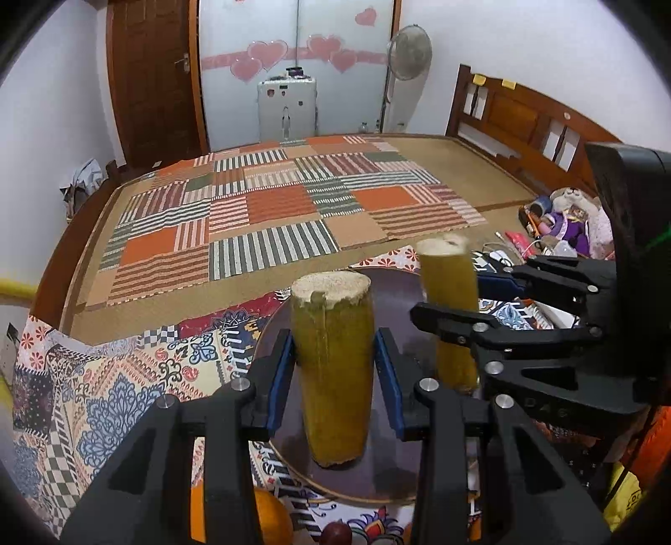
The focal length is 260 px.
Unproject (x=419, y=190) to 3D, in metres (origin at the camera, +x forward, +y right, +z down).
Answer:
(0.793, 0.274, -0.262)

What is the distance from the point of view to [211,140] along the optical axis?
5.198ft

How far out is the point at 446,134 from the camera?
4.638 ft

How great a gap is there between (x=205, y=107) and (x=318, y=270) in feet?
5.610

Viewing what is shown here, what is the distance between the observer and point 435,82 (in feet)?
4.374

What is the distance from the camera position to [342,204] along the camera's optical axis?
697mm

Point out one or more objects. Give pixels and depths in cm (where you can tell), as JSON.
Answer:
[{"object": "small dark red fruit", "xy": [336, 535]}, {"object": "purple plate", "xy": [378, 474], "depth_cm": 12.4}, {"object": "patterned cloth", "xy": [126, 377]}]

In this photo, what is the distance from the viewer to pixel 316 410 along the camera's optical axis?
0.347 ft

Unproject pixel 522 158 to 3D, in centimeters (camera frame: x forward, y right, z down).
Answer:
(97.3, 95.2, -57.4)

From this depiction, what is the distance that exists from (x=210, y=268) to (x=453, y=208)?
703mm

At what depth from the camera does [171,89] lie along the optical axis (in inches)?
59.23

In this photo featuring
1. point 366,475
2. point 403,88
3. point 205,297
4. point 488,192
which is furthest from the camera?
point 403,88

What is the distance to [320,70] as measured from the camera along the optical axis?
58.72 inches

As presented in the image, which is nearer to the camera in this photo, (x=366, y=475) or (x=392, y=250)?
(x=366, y=475)

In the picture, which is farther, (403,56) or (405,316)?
(403,56)

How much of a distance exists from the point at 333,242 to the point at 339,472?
500 millimetres

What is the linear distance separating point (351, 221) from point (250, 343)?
487 mm

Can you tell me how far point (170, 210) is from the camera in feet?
2.186
